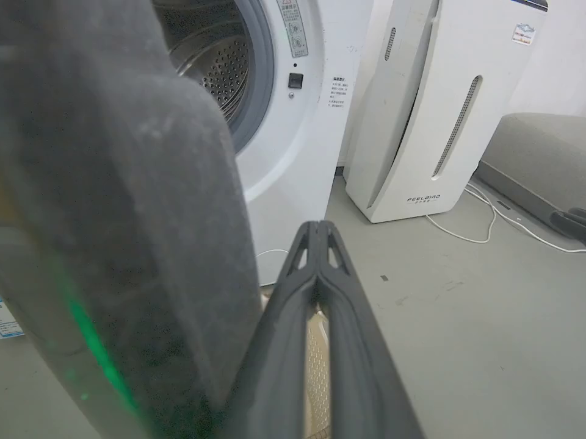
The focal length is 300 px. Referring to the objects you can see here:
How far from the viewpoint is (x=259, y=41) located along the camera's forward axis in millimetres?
403

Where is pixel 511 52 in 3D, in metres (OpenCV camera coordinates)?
(0.566, -0.437, 0.694)

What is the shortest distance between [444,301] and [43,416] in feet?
2.789

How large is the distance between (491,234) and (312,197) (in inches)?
31.98

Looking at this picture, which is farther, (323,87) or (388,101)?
(388,101)

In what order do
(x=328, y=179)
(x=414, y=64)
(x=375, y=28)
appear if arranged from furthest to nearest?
(x=375, y=28) → (x=414, y=64) → (x=328, y=179)

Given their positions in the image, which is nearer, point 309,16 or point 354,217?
point 309,16

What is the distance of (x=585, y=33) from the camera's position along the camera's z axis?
3.327 ft

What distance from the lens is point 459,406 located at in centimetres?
55.4

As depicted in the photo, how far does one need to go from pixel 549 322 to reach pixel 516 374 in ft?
0.787

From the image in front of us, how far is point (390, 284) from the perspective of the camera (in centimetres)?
79.8

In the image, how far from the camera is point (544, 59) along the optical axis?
3.421 feet

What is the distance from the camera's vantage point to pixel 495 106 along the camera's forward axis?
796 millimetres

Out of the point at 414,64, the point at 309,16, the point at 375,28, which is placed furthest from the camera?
the point at 375,28

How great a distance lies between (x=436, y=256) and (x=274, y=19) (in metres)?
0.796

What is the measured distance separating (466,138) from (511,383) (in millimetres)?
657

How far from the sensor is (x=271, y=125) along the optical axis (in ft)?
1.602

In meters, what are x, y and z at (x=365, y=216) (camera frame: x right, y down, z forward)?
(0.248, -0.010, 1.004)

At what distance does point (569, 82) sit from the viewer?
115.3cm

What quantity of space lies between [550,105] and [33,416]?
1.928m

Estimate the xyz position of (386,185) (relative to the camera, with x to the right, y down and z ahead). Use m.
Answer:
(0.284, -0.104, 0.885)

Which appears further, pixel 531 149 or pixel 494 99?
pixel 531 149

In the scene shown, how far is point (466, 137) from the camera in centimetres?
84.3
